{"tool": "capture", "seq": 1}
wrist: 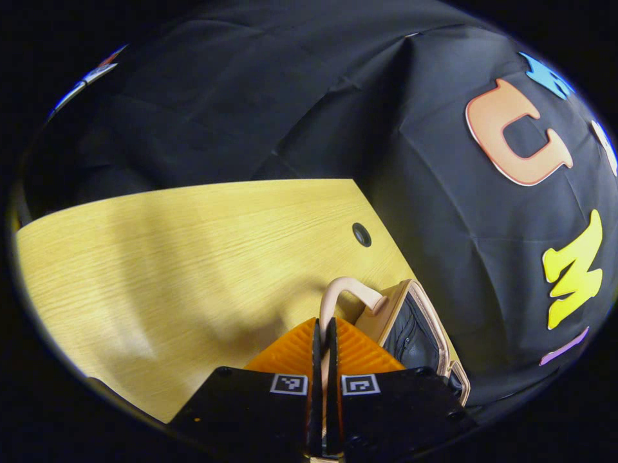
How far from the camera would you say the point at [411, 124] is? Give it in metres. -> 0.345 m
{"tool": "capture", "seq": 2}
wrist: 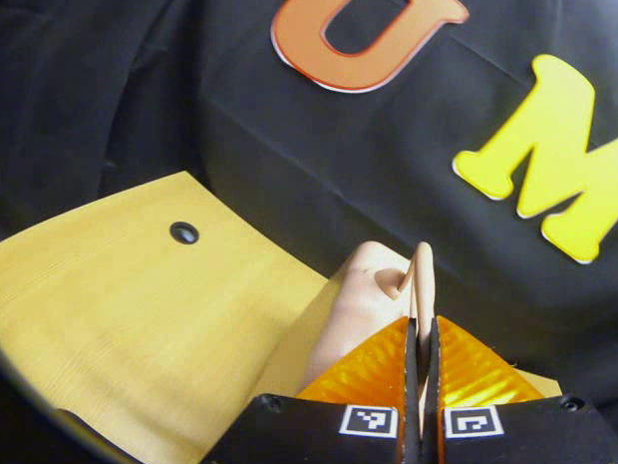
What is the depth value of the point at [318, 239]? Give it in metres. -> 0.580 m
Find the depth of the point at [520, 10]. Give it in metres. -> 0.291 m
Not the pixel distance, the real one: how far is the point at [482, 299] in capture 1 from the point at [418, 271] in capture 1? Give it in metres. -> 0.199 m
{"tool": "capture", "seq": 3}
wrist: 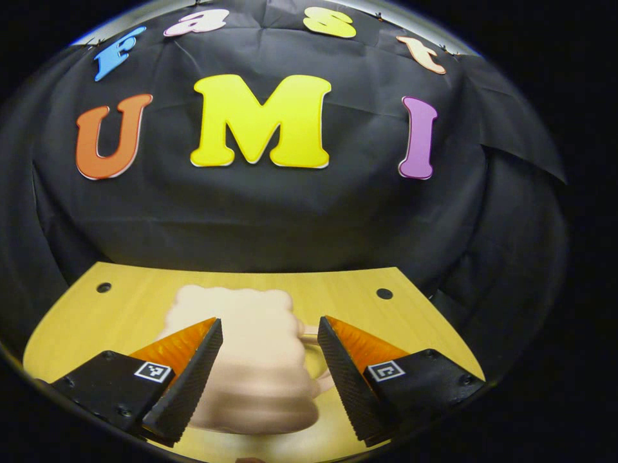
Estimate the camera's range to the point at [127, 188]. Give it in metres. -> 0.367 m
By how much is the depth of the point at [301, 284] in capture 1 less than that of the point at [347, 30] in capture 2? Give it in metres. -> 0.177 m
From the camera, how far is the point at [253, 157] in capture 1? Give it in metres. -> 0.452 m
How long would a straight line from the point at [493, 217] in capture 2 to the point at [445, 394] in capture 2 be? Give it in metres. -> 0.450 m
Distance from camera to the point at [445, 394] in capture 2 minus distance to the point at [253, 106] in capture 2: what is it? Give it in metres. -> -0.435 m
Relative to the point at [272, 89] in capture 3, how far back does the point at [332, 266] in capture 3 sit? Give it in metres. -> 0.242 m
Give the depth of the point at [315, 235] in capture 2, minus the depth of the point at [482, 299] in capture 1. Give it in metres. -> 0.239 m
